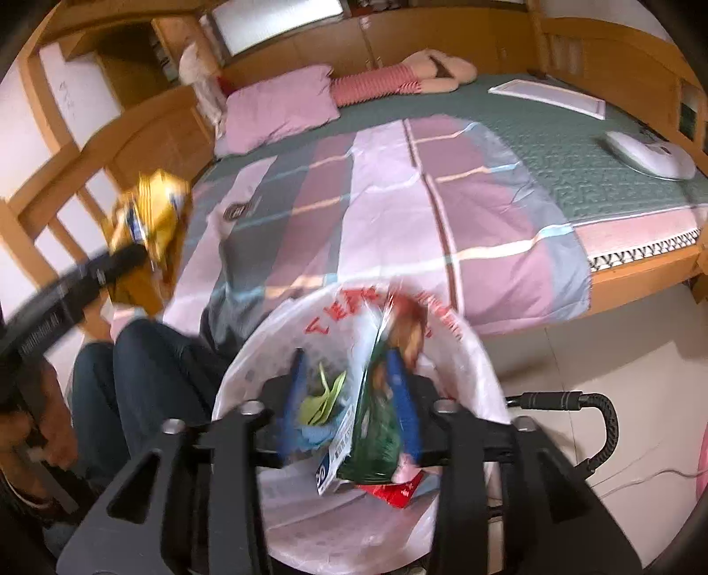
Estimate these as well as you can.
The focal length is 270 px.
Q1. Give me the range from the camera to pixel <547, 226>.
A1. 0.301 meters

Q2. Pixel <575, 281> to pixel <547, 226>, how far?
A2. 0.087 meters

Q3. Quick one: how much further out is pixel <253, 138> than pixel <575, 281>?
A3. 0.674 meters

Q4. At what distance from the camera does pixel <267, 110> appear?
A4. 0.936 meters

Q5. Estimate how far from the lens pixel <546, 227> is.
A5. 0.302 meters

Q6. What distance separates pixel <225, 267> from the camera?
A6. 0.435 meters

